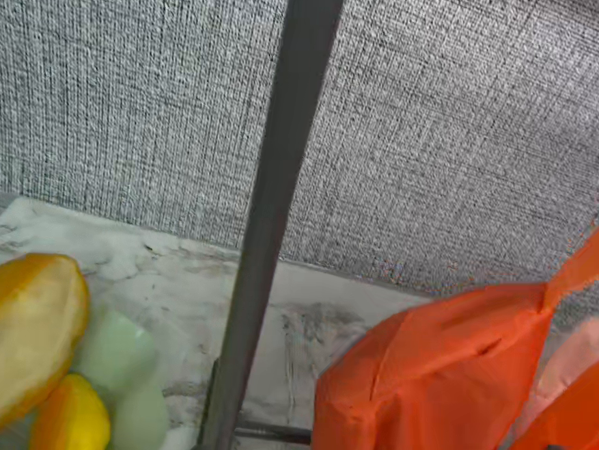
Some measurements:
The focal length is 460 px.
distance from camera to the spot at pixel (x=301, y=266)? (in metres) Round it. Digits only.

0.64

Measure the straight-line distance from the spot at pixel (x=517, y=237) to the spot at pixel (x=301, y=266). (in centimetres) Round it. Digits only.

31

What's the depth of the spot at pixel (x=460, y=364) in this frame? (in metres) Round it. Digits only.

0.22

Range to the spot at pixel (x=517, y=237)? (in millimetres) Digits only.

618

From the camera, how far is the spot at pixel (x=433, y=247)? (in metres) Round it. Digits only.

0.64

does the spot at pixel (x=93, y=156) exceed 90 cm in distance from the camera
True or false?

False.

